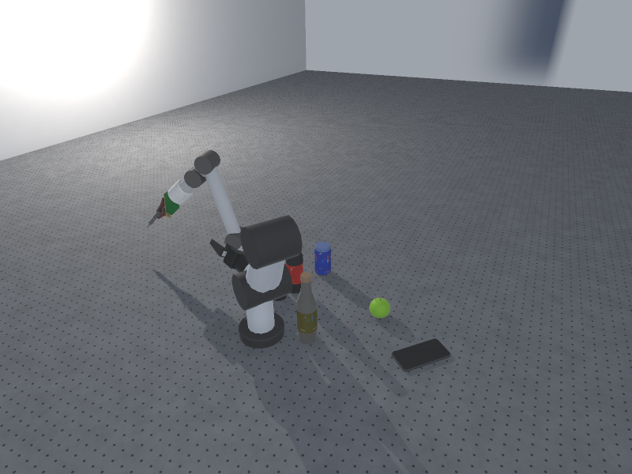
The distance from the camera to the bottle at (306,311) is 1.22 m.
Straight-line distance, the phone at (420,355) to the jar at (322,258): 0.50 m.
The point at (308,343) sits 1.28 m from the camera.
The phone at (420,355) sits 1.23 m from the camera.
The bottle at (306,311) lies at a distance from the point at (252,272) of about 0.21 m.
